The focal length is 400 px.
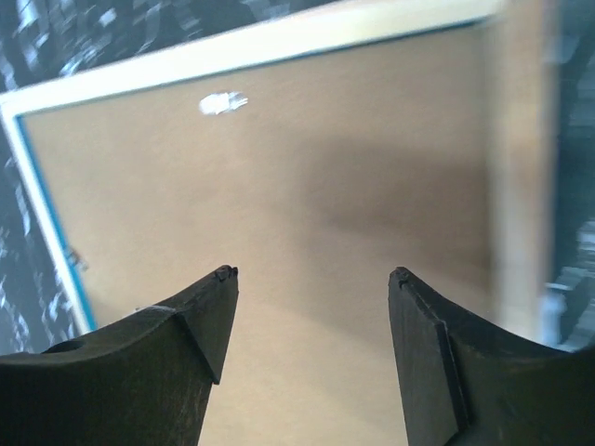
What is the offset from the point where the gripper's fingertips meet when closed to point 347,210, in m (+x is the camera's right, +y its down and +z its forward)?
(0.019, -0.025, 0.040)

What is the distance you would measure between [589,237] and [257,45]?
0.524ft

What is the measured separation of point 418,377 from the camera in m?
0.095

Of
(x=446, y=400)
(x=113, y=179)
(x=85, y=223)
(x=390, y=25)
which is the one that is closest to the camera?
(x=446, y=400)

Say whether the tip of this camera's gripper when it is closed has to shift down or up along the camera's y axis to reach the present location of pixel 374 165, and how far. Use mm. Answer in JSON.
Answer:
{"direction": "up", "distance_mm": 44}

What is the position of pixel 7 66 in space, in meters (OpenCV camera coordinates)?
(-0.209, -0.114, 0.309)

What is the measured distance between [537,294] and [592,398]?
134mm

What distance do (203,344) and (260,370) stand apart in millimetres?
168

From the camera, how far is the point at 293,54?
0.179 m

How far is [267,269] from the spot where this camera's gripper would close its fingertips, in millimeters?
85

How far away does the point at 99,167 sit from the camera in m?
0.287

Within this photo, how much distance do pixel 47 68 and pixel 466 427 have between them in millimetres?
324

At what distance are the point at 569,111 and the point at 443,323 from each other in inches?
3.74

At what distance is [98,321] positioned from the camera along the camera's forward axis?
1.189 ft

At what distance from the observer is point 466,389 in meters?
0.064

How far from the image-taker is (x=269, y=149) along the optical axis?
20.3 centimetres

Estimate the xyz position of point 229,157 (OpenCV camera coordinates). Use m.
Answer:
(-0.036, -0.035, 0.220)

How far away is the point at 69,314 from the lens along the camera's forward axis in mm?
396

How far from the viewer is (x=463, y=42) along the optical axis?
0.460ft

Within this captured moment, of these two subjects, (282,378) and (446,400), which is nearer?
(446,400)

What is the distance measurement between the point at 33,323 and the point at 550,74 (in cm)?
51.5

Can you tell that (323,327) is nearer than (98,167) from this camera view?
Yes

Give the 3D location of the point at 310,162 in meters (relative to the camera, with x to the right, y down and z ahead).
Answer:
(0.007, -0.029, 0.192)

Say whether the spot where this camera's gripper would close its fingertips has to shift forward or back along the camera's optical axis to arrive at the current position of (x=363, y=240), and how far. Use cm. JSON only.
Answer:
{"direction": "forward", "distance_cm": 4.0}

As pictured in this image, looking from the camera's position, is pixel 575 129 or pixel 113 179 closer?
pixel 575 129

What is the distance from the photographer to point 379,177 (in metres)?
0.175

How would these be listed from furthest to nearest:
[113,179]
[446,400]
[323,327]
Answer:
[113,179] → [323,327] → [446,400]
